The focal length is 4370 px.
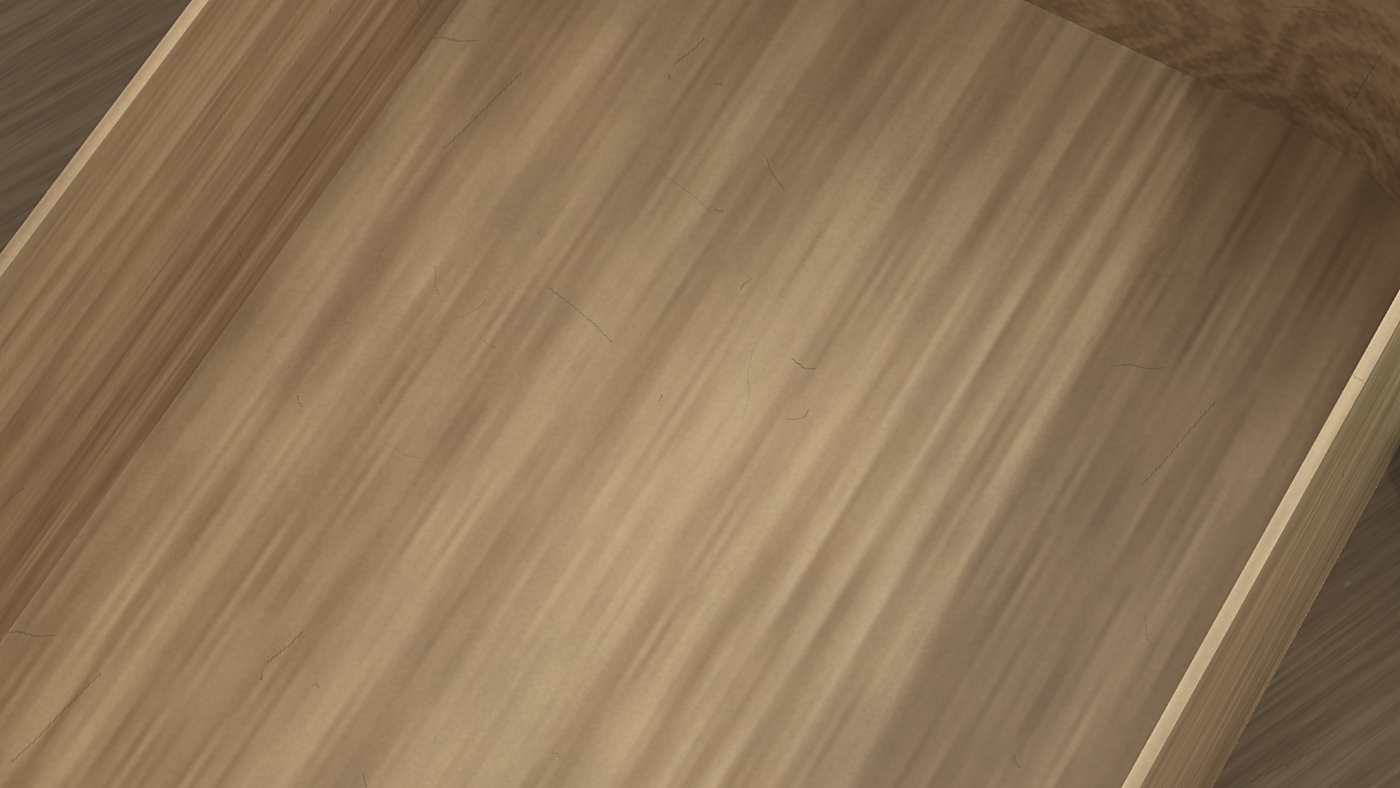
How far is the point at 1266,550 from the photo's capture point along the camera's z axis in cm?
59.1

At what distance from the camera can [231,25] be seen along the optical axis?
646 millimetres

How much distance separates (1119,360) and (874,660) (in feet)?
0.222

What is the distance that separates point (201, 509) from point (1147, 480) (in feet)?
0.489

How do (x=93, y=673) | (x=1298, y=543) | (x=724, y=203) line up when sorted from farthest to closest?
(x=724, y=203) > (x=93, y=673) > (x=1298, y=543)

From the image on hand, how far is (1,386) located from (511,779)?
0.327ft

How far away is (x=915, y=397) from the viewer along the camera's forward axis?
69.8 centimetres

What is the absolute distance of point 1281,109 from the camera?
724 millimetres

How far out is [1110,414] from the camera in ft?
2.286

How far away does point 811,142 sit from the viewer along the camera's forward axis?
72.2cm

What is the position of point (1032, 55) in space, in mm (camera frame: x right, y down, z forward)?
(56, -57, 731)

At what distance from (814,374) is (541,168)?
0.059 meters

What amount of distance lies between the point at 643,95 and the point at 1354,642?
14.9 centimetres

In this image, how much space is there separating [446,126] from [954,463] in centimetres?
10.3

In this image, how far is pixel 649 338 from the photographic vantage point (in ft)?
2.304

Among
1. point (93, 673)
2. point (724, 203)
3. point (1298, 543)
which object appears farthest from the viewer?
point (724, 203)

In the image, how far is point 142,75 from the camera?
2.056 ft

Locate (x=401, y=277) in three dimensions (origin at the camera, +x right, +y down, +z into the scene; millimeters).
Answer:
(-48, -19, 707)

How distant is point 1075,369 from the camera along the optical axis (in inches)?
27.59

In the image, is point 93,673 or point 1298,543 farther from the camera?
point 93,673

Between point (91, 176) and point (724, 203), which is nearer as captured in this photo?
point (91, 176)

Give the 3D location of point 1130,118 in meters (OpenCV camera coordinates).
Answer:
(0.071, -0.046, 0.725)
